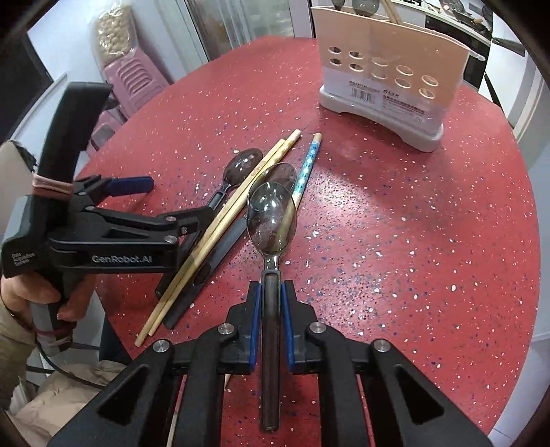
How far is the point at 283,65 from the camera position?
30.8 cm

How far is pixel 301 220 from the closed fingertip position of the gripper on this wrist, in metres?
0.062

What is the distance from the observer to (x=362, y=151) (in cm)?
18.2

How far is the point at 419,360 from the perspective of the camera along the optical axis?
0.329 ft

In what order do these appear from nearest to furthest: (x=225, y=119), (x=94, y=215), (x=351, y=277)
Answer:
(x=94, y=215) < (x=351, y=277) < (x=225, y=119)

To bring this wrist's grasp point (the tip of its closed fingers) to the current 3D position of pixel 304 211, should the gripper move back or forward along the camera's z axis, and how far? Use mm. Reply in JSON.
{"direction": "forward", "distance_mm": 36}

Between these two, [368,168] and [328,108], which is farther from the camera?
[328,108]

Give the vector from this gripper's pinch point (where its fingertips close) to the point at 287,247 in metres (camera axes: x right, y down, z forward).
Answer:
(0.010, -0.029, 0.003)

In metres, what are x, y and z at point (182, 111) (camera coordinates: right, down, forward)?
(-0.145, -0.204, 0.287)

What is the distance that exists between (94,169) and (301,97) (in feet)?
1.290

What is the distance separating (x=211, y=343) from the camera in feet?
0.226

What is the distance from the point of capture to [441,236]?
0.133 metres

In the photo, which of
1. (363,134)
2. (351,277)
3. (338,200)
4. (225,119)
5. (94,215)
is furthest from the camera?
(225,119)

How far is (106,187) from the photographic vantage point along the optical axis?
15.3cm

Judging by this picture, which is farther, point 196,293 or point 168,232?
point 196,293

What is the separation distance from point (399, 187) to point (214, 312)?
0.606ft

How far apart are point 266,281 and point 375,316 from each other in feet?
0.256

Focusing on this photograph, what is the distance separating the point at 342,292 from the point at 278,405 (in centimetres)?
8.5

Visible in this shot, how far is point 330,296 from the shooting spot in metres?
0.134

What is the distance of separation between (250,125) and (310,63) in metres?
0.232

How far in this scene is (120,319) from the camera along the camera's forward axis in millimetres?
153

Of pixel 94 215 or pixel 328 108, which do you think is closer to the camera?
pixel 94 215

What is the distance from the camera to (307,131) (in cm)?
20.5

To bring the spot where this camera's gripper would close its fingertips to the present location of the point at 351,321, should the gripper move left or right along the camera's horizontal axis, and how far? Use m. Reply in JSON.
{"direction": "right", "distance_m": 0.053}

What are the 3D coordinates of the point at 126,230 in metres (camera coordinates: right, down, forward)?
(-0.080, -0.002, 0.100)

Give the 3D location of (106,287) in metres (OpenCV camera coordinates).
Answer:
(-0.172, 0.056, 0.171)
